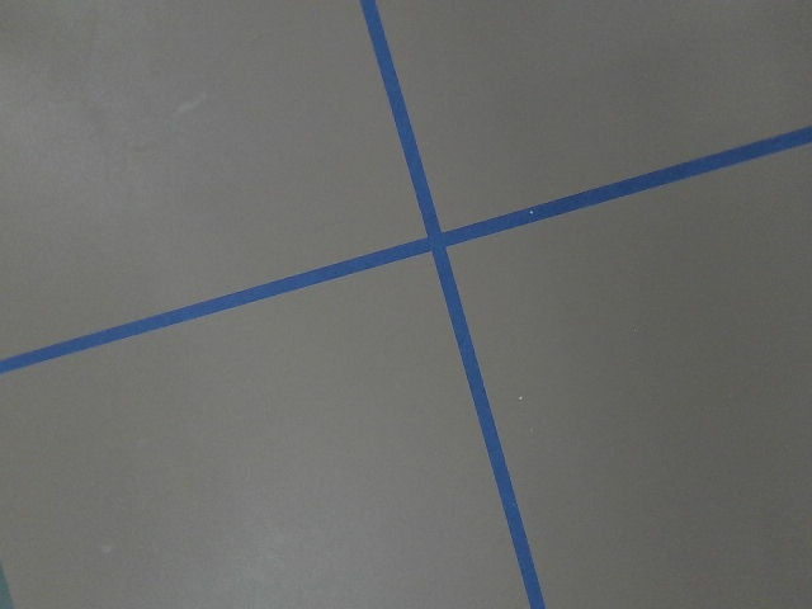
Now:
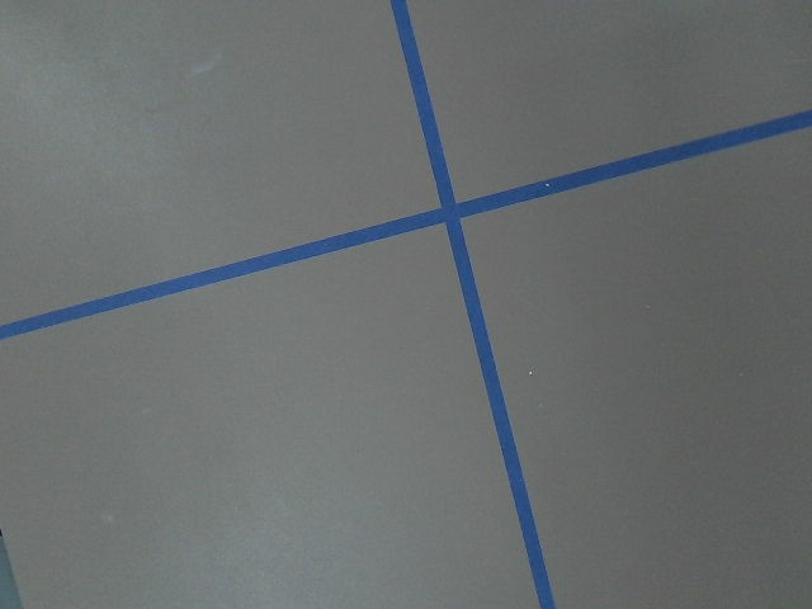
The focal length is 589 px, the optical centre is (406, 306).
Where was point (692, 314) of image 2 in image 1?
[676, 335]
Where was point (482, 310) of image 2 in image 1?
[470, 336]
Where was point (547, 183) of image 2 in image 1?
[530, 210]
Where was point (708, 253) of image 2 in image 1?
[690, 275]
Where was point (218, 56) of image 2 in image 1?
[204, 93]
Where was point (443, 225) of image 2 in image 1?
[429, 254]
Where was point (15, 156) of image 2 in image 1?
[7, 196]
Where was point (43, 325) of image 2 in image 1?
[39, 361]
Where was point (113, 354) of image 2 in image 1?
[108, 388]
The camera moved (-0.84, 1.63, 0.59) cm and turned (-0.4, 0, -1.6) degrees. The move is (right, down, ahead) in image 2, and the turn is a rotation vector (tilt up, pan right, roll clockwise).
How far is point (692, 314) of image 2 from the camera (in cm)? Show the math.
Match in image 1: (676, 335)
Lens distortion: small
With the camera's turn undone = (676, 335) rotated by (0.4, 0, 1.6) degrees = (675, 338)
Parallax in y = 338 - 314 = 24 px
Pixels from centre = 338 - 306 = 32 px
Depth = (focal length · move down - pixels from centre · move ahead) / parallax = (589 · 1.63 - 32 · 0.59) / 24 = (960.07 - 18.88) / 24 = 941.19 / 24 = 39.2 cm
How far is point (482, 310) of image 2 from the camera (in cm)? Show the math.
Match in image 1: (470, 336)
Lens distortion: small
With the camera's turn undone = (470, 336) rotated by (0.4, 0, 1.6) degrees = (469, 334)
Parallax in y = 334 - 310 = 24 px
Pixels from centre = 334 - 306 = 28 px
Depth = (focal length · move down - pixels from centre · move ahead) / parallax = (589 · 1.63 - 28 · 0.59) / 24 = (960.07 - 16.52) / 24 = 943.55 / 24 = 39.3 cm
